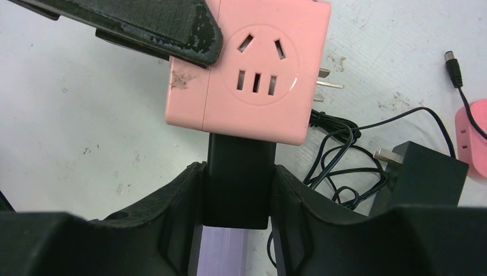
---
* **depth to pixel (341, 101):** 9in
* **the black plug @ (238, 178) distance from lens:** 5in
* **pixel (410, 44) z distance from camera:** 9in
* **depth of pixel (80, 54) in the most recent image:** 12in
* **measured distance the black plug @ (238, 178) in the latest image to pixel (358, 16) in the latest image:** 9in
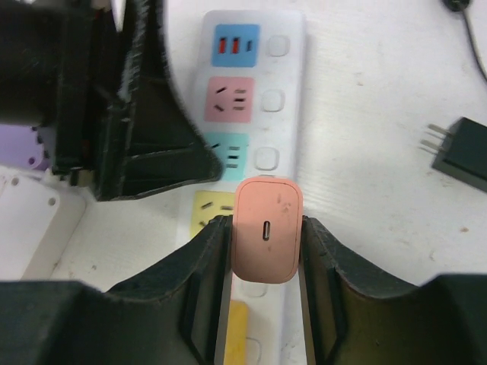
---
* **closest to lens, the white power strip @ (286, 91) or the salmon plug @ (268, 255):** the salmon plug
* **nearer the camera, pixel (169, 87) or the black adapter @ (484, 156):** pixel (169, 87)
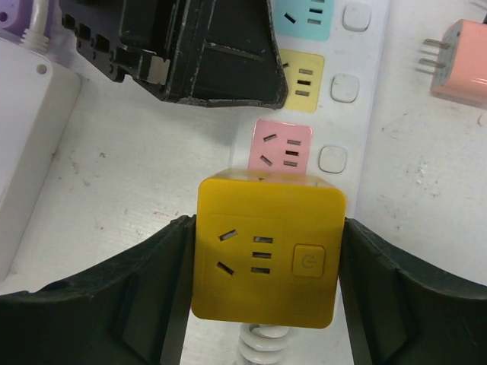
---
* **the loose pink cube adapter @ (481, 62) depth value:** 7in
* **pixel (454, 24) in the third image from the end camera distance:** 9in
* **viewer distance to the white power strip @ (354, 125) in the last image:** 7in
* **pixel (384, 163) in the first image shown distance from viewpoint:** 9in
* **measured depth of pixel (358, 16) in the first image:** 10in
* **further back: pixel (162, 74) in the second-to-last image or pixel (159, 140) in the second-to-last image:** pixel (159, 140) in the second-to-last image
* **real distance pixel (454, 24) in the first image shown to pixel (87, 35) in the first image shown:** 15in
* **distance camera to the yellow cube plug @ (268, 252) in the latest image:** 5in
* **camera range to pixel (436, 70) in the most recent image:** 8in
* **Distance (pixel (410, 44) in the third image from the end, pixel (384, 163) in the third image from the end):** 5in
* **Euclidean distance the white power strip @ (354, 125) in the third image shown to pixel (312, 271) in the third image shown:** 4in
